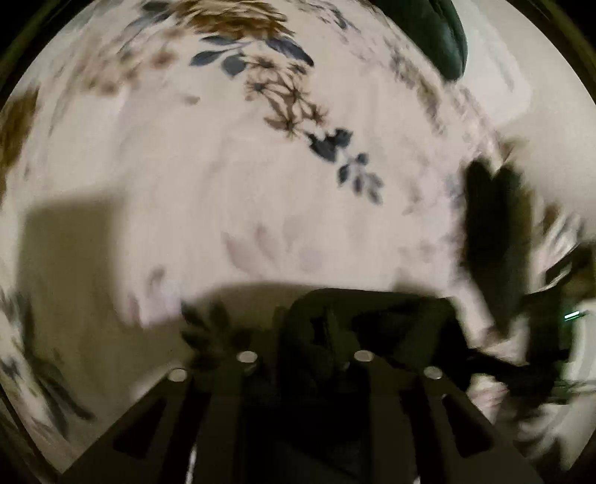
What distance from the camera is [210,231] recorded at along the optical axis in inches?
5.26

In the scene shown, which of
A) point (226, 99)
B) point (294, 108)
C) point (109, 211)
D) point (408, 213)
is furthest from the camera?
point (408, 213)

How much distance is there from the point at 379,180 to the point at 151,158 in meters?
0.201

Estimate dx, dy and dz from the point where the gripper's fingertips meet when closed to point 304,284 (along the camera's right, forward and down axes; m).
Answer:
(0.004, 0.029, -0.012)

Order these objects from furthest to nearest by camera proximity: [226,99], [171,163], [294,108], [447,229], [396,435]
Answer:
[447,229]
[294,108]
[226,99]
[171,163]
[396,435]

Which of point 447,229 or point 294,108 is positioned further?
point 447,229

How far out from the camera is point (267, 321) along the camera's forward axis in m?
0.144

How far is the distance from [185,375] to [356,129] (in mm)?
244

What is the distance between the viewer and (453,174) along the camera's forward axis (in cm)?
31.6

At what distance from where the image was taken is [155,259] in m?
0.115

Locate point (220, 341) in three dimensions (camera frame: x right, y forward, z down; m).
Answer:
(-0.049, 0.129, 0.056)

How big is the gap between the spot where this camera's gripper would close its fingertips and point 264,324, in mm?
29

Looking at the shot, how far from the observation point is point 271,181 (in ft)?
0.514

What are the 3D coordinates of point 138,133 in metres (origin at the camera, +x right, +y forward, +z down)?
(-0.111, 0.112, -0.082)

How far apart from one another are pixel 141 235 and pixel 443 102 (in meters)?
0.652

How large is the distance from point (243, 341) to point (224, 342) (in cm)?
1.3

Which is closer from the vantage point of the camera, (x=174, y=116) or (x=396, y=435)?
(x=396, y=435)

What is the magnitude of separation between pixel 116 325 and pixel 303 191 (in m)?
0.159

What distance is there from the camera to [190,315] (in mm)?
122

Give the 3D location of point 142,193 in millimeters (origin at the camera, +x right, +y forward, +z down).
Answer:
(-97, 114, -36)

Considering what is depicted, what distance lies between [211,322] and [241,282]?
3.3cm

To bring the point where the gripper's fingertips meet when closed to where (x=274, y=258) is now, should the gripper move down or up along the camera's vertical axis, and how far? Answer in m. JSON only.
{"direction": "up", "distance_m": 0.031}

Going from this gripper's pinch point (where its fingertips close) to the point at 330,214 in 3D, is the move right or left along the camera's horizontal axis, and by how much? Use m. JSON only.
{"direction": "right", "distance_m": 0.025}

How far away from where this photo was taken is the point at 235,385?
6.7 centimetres

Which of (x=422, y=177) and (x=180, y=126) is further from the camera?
(x=422, y=177)

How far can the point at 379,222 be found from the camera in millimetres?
202

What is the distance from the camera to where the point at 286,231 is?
0.519ft
